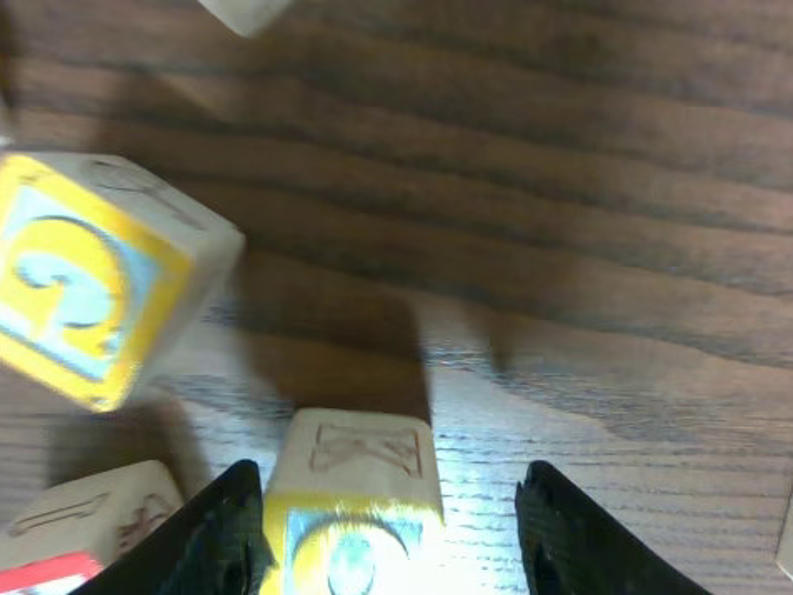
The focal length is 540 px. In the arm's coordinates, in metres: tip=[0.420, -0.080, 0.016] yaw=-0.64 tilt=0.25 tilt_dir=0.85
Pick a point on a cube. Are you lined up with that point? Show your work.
Cube: pixel (352, 497)
Spot straight below the gripper: (381, 492)
Error right in the picture ≈ -0.005 m
Error up in the picture ≈ 0.003 m
Picture right, in the arm's axes = (cos(yaw), sin(yaw)) = (cos(-0.64), sin(-0.64)) = (0.802, -0.597)
Picture up, in the arm's axes = (-sin(yaw), cos(yaw)) = (0.597, 0.802)
Move = error right × picture right + error up × picture up = -0.005 × (0.802, -0.597) + 0.003 × (0.597, 0.802) = (-0.002, 0.005) m
Target = tip + move = (0.420, -0.080) + (-0.002, 0.005) = (0.418, -0.075) m
Length of the move = √((-0.002)² + 0.005²) = 0.005 m
Lined up (within 0.02 m)? 0.005 < 0.02, so yes
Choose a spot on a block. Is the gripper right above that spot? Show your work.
Block: pixel (92, 265)
Spot straight below the gripper: (381, 492)
Error right in the picture ≈ -0.043 m
Error up in the picture ≈ 0.041 m
Picture right, in the arm's axes = (cos(yaw), sin(yaw)) = (cos(-0.64), sin(-0.64)) = (0.802, -0.597)
Picture up, in the arm's axes = (-sin(yaw), cos(yaw)) = (0.597, 0.802)
Move = error right × picture right + error up × picture up = -0.043 × (0.802, -0.597) + 0.041 × (0.597, 0.802) = (-0.010, 0.059) m
Target = tip + move = (0.420, -0.080) + (-0.010, 0.059) = (0.410, -0.021) m
Length of the move = √((-0.010)² + 0.059²) = 0.060 m
Lined up (within 0.02 m)? 0.060 ≥ 0.02, so no
